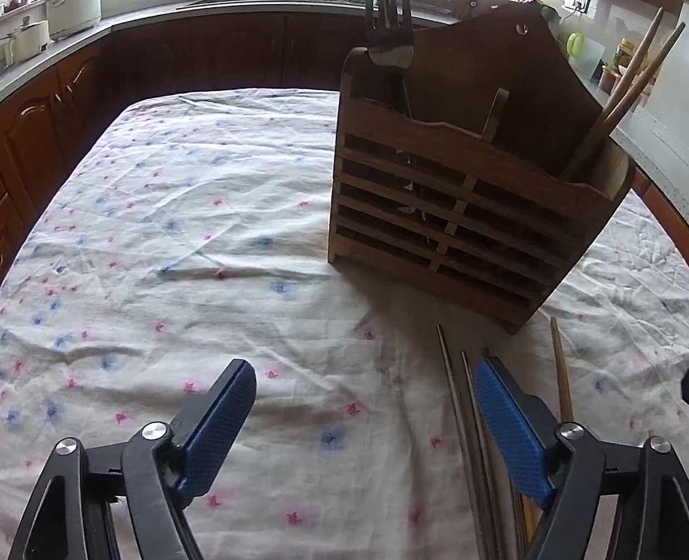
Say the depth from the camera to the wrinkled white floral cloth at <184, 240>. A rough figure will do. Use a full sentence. Measured from the camera, the wrinkled white floral cloth at <184, 240> is 0.23 metres away.
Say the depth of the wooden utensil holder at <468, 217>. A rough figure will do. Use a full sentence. Measured from the camera, the wooden utensil holder at <468, 217> is 0.17 metres away.
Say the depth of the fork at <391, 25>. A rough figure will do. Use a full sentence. Measured from the camera, the fork at <391, 25> is 0.13 metres away.
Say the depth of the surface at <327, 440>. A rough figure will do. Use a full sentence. Measured from the camera, the surface at <327, 440> is 0.16 metres away.
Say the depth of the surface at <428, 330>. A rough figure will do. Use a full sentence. Measured from the camera, the surface at <428, 330> is 0.21 metres away.
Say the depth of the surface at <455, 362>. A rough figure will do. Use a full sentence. Measured from the camera, the surface at <455, 362> is 0.19 metres away.
